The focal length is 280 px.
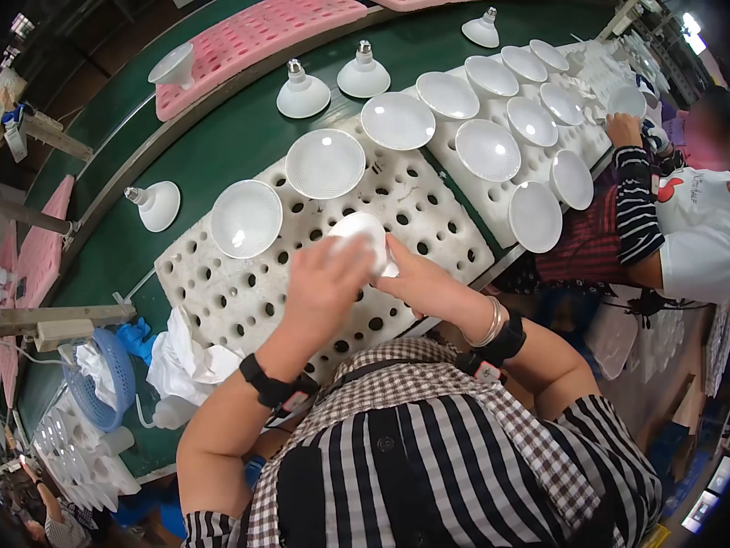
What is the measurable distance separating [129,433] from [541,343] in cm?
89.4

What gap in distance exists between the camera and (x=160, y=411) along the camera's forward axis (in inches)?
14.22

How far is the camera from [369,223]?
373 mm

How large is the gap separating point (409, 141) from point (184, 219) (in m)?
0.478

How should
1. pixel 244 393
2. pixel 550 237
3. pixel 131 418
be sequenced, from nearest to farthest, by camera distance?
1. pixel 244 393
2. pixel 550 237
3. pixel 131 418

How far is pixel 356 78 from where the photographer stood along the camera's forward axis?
0.474m

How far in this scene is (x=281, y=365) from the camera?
295mm

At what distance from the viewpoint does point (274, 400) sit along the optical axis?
0.996ft

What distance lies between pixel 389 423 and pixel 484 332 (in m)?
0.152

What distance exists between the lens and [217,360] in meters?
0.428

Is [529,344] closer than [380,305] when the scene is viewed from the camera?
Yes

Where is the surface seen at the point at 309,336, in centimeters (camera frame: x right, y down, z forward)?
(-6.1, 7.0, 30.3)

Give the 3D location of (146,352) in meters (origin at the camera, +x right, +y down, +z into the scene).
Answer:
(-0.486, 0.178, 0.468)

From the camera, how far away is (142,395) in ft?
1.504

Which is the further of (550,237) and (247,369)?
(550,237)

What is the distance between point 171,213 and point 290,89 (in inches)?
13.88

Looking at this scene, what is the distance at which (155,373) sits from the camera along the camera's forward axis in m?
0.458

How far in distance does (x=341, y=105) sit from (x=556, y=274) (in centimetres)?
72.4

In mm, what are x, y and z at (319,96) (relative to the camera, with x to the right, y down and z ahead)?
(-89, -361, 482)

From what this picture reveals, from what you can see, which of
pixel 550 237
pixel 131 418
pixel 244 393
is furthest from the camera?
pixel 131 418

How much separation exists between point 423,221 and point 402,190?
64mm

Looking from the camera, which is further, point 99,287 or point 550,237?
point 99,287

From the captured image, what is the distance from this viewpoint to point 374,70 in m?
0.462
